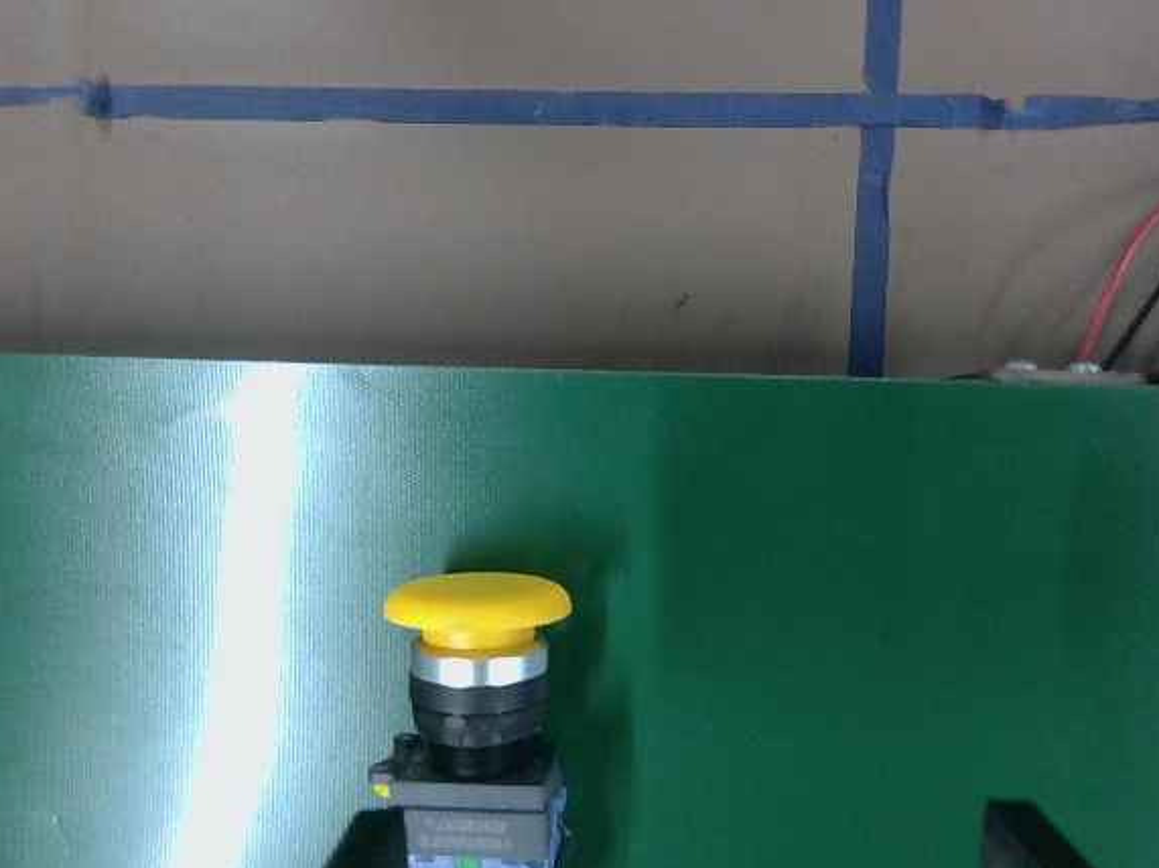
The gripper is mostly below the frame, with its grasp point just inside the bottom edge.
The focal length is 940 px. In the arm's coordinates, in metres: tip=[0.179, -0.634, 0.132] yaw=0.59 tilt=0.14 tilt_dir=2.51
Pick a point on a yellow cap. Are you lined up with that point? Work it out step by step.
Yellow cap: at (473, 613)
Spot straight below the gripper: (684, 741)
Gap right in the image ≈ -0.043 m
Gap up in the image ≈ 0.033 m
Image right, in the arm's axes = (cos(yaw), sin(yaw)) = (cos(0.59), sin(0.59)) = (0.831, 0.556)
Image up, in the arm's axes = (-sin(yaw), cos(yaw)) = (-0.556, 0.831)
Move = gap right × image right + gap up × image up = -0.043 × (0.831, 0.556) + 0.033 × (-0.556, 0.831) = (-0.054, 0.004) m
Goal = tip + move = (0.179, -0.634) + (-0.054, 0.004) = (0.125, -0.630) m
Distance to move = √((-0.054)² + 0.004²) = 0.054 m
Lined up (within 0.02 m)? 0.054 ≥ 0.02, so no
